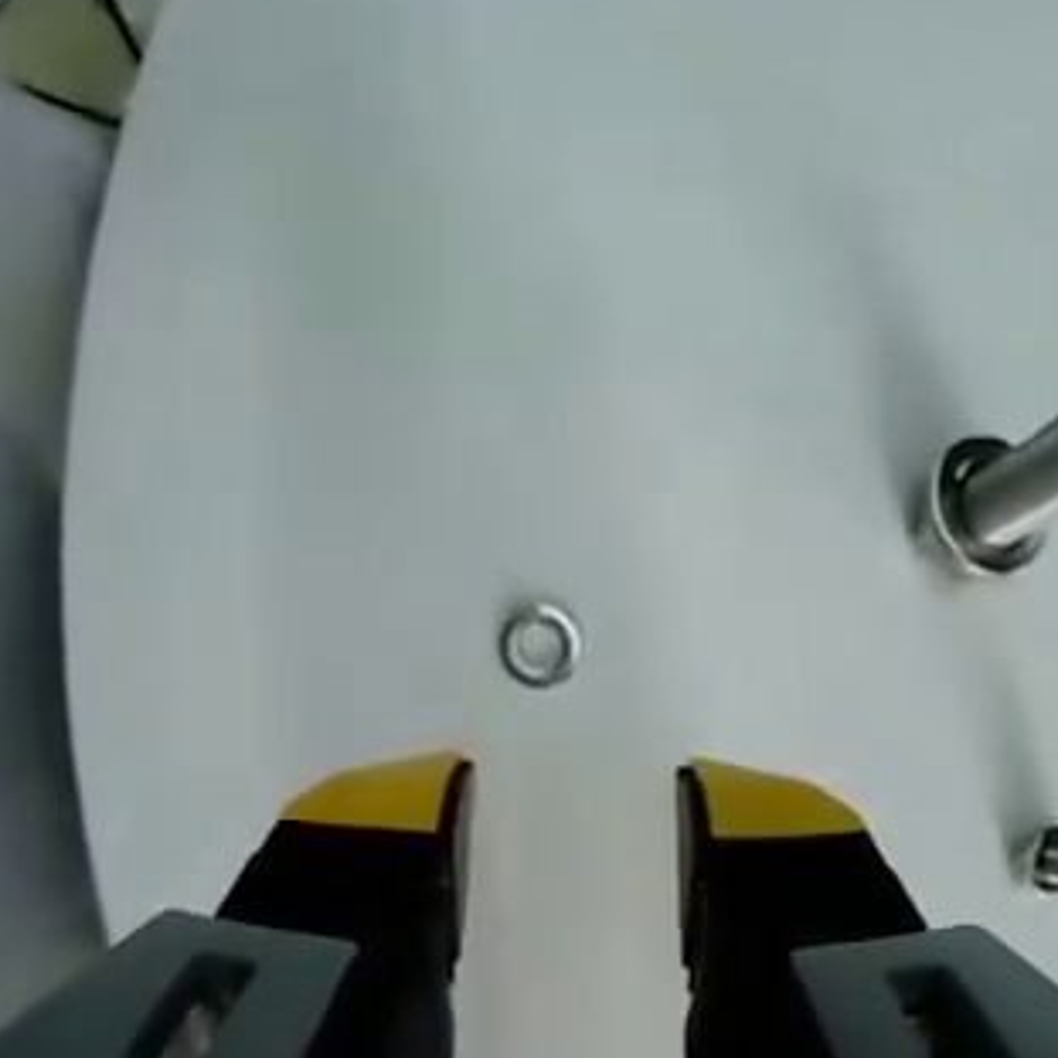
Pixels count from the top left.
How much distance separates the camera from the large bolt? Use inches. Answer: around 4.8 in
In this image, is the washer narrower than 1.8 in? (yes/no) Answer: yes
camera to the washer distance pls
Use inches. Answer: around 6.3 in
